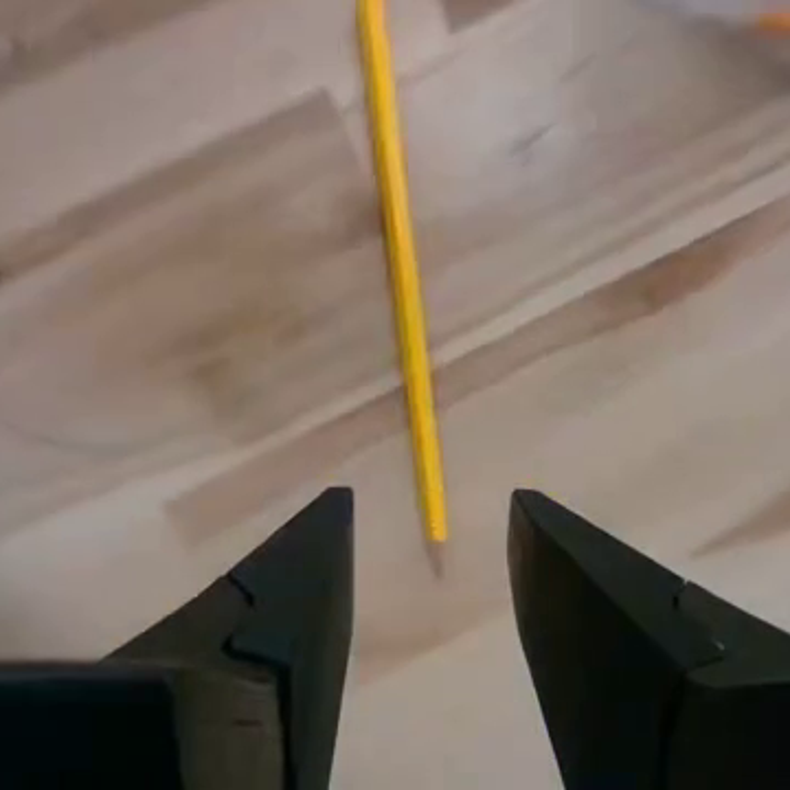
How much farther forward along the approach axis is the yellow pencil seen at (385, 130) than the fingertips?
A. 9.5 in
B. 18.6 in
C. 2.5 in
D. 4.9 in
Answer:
D
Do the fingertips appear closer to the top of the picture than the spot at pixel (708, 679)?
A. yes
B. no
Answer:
A
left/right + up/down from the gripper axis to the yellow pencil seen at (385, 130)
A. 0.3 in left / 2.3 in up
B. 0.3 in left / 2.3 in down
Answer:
A
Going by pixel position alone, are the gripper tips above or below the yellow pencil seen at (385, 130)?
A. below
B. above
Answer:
A
